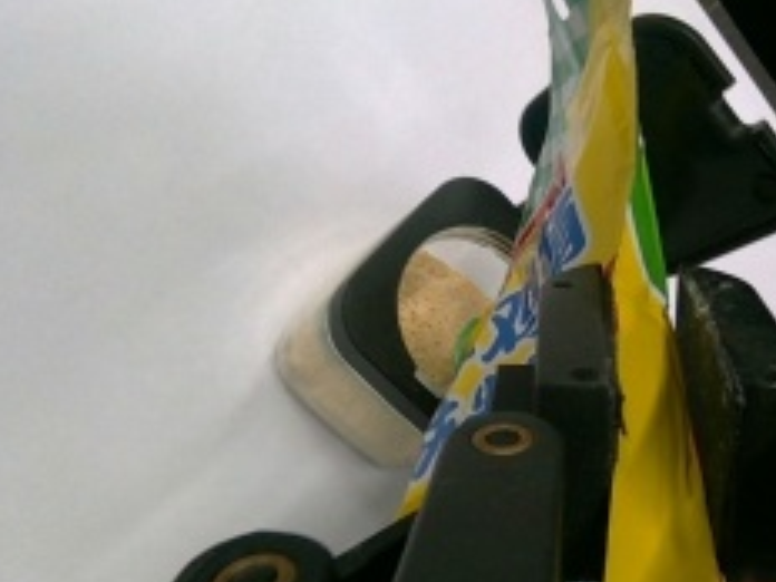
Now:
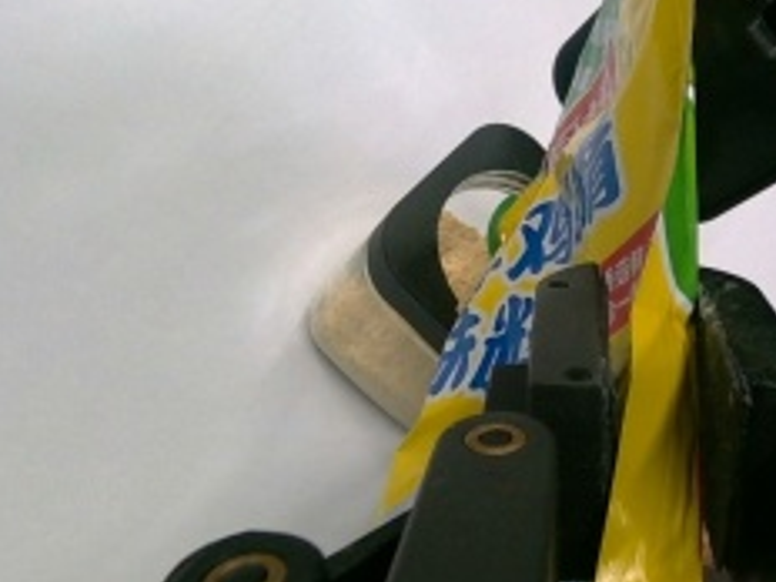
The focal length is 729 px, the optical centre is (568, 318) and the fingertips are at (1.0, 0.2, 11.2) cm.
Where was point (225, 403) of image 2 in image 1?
[195, 440]
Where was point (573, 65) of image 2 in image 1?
[542, 129]
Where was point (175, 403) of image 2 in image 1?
[145, 441]
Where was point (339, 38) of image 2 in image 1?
[314, 57]
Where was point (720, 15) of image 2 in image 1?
[678, 95]
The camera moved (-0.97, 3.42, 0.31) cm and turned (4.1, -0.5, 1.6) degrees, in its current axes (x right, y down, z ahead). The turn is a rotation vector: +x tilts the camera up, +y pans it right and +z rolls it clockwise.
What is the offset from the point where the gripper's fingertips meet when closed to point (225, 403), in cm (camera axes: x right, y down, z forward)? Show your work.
Same point in image 1: (195, 440)
Lens distortion: small
Corrected for the turn = (195, 440) rotated by (-4.1, 0.5, -1.6) degrees = (202, 504)
Parallax in y = 504 - 403 = 101 px
Pixels from centre = 504 - 318 = 186 px
Depth = (focal length × move down - pixels from centre × move ahead) / parallax = (729 × 3.42 - 186 × 0.31) / 101 = (2493.18 - 57.66) / 101 = 2435.52 / 101 = 24.1 cm
Right of the camera = (x - centre x) × depth / focal length = (225 - 568) × 24.1 / 729 = -11.3 cm
Down from the camera = (y - centre y) × depth / focal length = (403 - 318) × 24.1 / 729 = 2.8 cm
Offset = (right, down, depth) - fingertips = (-11.3, 2.8, 24.1) - (1.0, 0.2, 11.2) = (-12.3, 2.6, 12.9) cm
Between the fingers? no
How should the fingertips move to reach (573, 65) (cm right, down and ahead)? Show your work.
Same point in image 1: (542, 129)
Lens distortion: small
Corrected for the turn = (542, 129) rotated by (-4.1, 0.5, -1.6) degrees = (544, 184)
Parallax in y = 184 - 65 = 119 px
Pixels from centre = 184 - 318 = -134 px
Depth = (focal length × move down - pixels from centre × move ahead) / parallax = (729 × 3.42 - (-134) × 0.31) / 119 = (2493.18 - (-41.54)) / 119 = 2534.72 / 119 = 21.3 cm
Right of the camera = (x - centre x) × depth / focal length = (573 - 568) × 21.3 / 729 = 0.1 cm
Down from the camera = (y - centre y) × depth / focal length = (65 - 318) × 21.3 / 729 = -7.4 cm
Offset = (right, down, depth) - fingertips = (0.1, -7.4, 21.3) - (1.0, 0.2, 11.2) = (-0.9, -7.6, 10.1) cm
Between the fingers? no
